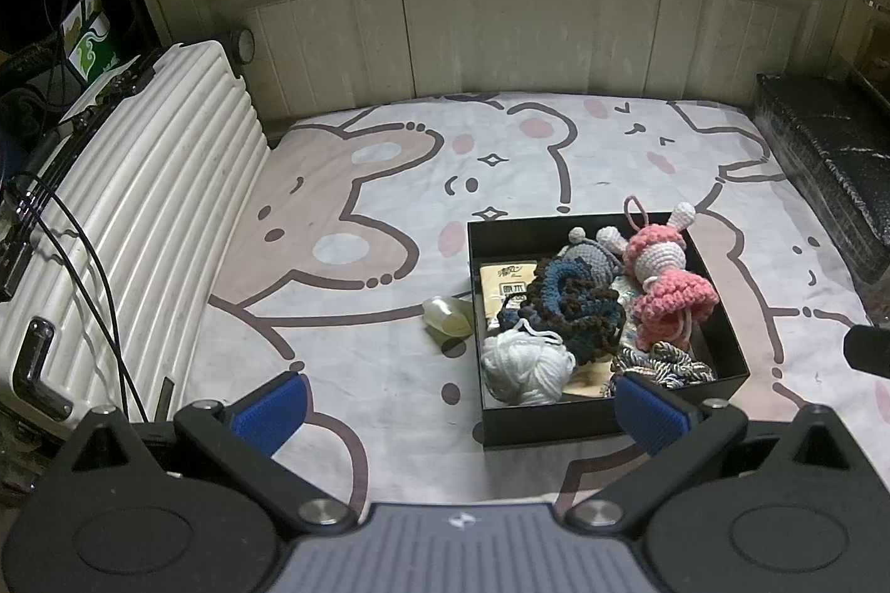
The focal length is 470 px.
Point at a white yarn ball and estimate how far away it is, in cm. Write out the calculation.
Position in the image: (525, 368)
Edge pixels: (482, 357), (567, 382)
Size in pixels = sqrt((567 - 482)^2 + (382 - 357)^2) = 89 px
Actual size: about 5.8 cm
Depth = focal length * actual size / size in pixels = 470 * 5.8 / 89 = 30.6 cm
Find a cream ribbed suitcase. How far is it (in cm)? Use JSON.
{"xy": [160, 185], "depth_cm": 38.2}
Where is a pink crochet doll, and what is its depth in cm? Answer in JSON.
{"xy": [679, 297], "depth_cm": 31.3}
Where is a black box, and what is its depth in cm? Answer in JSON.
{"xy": [532, 238], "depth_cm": 41.3}
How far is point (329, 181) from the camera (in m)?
0.559
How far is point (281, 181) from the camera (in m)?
0.572
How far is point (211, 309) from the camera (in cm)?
45.4
